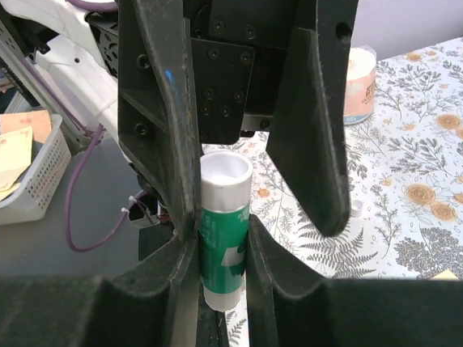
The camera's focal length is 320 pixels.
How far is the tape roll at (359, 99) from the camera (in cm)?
58.7
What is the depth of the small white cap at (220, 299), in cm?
14.1
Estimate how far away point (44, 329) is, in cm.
3.0
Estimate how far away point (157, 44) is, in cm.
10.2
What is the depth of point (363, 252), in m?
0.457
